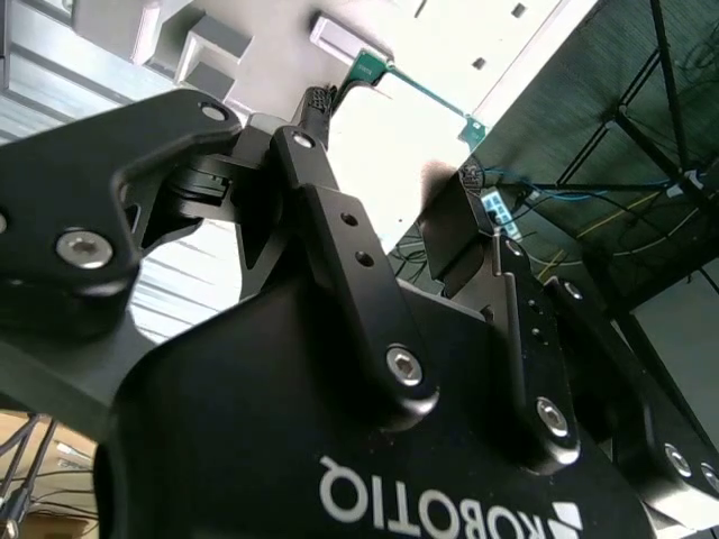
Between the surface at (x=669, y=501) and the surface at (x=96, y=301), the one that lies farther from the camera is the surface at (x=669, y=501).
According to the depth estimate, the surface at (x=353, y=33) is 0.298 m from the camera.
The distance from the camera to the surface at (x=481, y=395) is 0.084 m.
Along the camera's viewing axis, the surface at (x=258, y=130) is 0.122 m out.
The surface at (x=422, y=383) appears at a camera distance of 0.069 m.
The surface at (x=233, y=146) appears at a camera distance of 0.109 m.
